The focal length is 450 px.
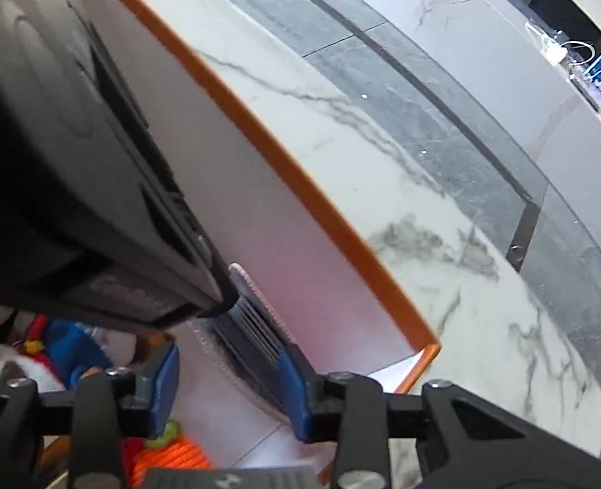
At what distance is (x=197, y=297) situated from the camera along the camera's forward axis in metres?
0.086

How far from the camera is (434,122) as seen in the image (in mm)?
1226

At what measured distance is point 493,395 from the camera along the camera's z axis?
0.330 meters

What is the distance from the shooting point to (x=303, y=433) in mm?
96

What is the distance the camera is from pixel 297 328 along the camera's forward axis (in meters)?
0.238

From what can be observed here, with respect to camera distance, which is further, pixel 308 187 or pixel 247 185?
pixel 247 185

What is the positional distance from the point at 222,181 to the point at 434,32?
142.5 centimetres

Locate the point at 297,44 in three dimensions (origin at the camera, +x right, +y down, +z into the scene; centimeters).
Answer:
(0.6, -53.3, 113.3)

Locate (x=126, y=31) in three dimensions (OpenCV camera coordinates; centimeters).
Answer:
(-9.2, -11.8, 21.5)

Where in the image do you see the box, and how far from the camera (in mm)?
(299, 202), 191 mm

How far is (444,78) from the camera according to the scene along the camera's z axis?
139.6 cm

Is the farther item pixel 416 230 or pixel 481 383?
pixel 416 230

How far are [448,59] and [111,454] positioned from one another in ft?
5.204

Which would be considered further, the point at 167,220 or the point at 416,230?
the point at 416,230

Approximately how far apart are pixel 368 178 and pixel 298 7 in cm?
109.3

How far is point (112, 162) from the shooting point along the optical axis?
58mm

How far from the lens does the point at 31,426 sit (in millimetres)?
69

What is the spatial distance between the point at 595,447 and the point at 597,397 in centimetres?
5.6
